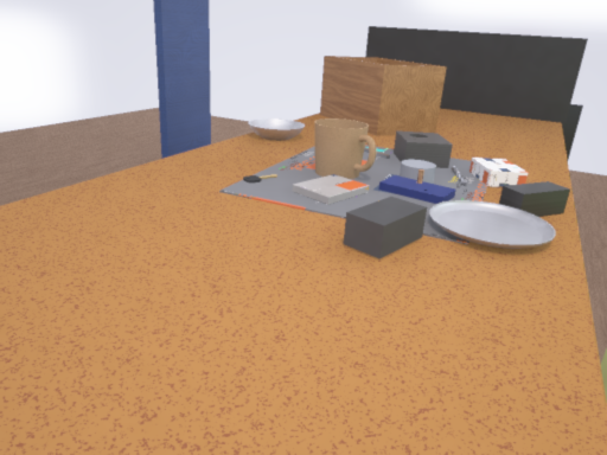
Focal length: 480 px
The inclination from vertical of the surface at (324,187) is 89°.
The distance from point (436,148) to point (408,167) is 12 cm.
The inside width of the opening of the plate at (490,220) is 13 cm.
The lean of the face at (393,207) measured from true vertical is 90°.
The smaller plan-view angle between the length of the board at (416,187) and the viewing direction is 56°.
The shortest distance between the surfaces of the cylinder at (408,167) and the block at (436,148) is 6 cm.
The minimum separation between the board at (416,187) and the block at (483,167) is 9 cm.
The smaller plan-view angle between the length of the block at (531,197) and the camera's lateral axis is 24°.
